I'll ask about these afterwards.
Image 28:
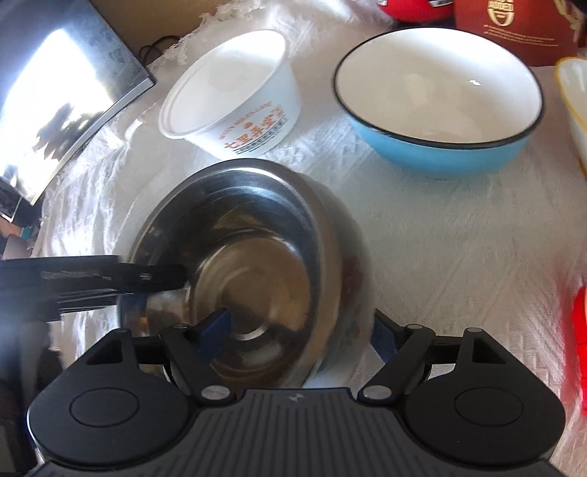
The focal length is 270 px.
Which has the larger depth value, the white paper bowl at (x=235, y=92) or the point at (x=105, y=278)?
white paper bowl at (x=235, y=92)

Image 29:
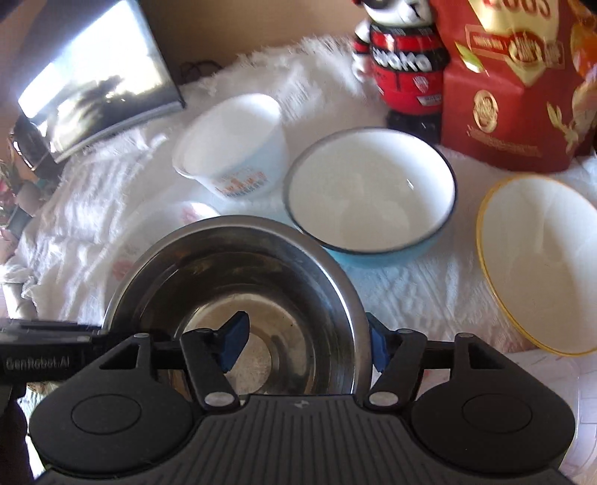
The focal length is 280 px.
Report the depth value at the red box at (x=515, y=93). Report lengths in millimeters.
170

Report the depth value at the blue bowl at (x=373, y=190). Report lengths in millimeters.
257

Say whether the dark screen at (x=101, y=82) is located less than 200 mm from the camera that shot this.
No.

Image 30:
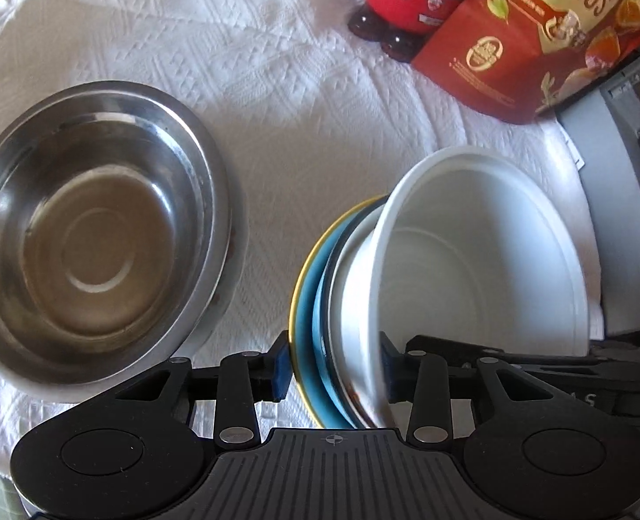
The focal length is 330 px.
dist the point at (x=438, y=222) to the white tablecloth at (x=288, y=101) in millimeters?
164

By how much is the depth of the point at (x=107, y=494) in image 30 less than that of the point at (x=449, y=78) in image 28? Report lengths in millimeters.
121

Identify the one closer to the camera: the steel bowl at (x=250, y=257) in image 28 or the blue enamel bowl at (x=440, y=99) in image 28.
steel bowl

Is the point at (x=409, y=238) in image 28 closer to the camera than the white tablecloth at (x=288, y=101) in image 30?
Yes.

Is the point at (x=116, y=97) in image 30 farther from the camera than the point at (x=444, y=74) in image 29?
No.

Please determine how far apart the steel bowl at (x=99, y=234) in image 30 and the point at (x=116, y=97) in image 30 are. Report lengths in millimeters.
84

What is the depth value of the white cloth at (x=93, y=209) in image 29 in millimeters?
420

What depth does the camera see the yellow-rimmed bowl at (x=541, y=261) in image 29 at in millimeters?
190

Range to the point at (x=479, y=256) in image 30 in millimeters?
168

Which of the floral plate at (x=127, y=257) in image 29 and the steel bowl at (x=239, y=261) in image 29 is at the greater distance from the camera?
floral plate

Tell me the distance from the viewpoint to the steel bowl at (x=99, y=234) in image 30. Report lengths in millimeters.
174

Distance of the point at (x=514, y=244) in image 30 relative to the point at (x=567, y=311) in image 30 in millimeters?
48

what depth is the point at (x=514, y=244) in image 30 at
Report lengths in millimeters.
153

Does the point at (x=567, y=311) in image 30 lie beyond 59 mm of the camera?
Yes.

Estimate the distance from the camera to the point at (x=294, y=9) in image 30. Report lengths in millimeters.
260

